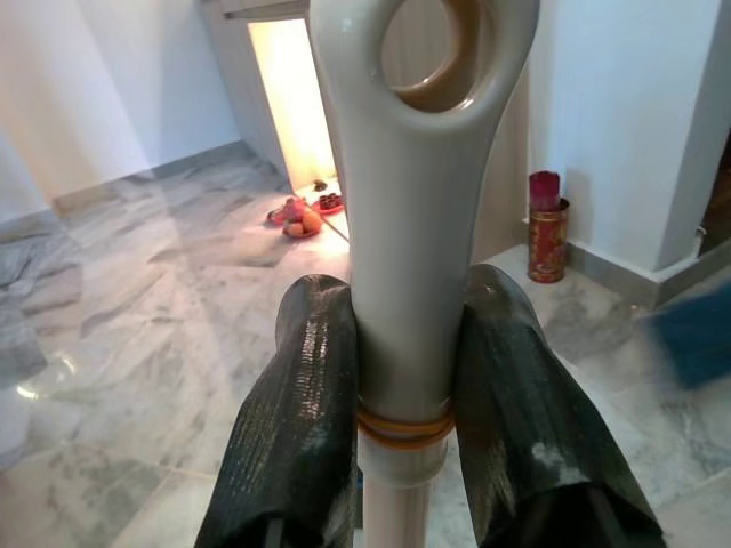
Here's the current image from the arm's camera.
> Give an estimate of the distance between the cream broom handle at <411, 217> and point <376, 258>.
~0.4in
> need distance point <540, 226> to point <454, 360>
~48.7in
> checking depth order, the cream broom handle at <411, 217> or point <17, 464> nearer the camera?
the cream broom handle at <411, 217>
